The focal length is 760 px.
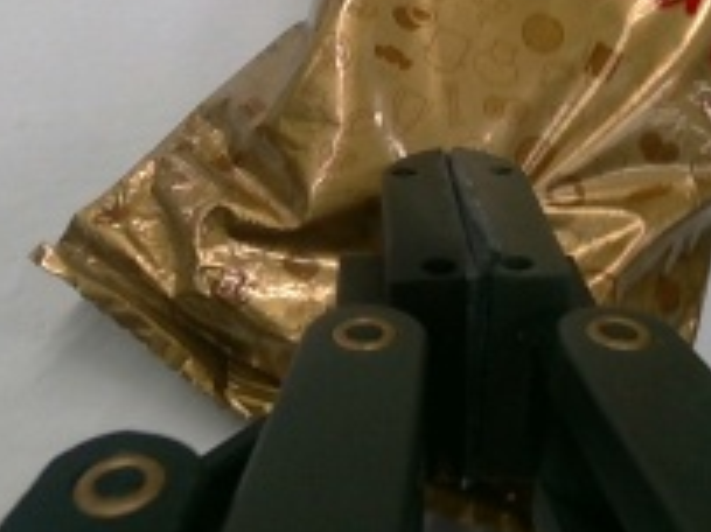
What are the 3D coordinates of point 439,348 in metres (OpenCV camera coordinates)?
(0.009, 0.009, 0.081)

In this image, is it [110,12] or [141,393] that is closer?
[141,393]

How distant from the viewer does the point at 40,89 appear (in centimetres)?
14.7

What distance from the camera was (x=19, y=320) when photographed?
0.125 meters

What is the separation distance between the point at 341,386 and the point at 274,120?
0.056 m

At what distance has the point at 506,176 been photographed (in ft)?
0.330

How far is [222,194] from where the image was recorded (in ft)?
0.355

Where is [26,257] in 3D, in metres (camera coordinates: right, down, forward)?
(-0.055, -0.002, 0.130)

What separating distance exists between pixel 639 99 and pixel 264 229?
0.060 m

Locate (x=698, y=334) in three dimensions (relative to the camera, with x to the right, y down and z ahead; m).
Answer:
(0.058, 0.012, 0.126)

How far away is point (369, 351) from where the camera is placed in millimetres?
70

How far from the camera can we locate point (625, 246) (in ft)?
0.343

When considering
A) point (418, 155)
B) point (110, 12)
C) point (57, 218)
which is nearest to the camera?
point (418, 155)

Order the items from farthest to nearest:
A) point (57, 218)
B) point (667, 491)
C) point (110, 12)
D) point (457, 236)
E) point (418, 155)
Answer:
point (110, 12)
point (57, 218)
point (418, 155)
point (457, 236)
point (667, 491)

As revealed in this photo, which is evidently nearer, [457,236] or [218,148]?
[457,236]

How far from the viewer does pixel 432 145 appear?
0.114 metres

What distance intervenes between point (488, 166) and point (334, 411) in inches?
2.05

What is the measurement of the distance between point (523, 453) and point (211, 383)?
1.78 inches

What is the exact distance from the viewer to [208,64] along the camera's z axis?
0.151 metres

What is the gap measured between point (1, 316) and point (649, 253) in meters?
0.101

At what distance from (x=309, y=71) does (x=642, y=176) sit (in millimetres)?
52

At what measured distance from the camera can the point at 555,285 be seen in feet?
0.255

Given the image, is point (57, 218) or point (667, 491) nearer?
point (667, 491)
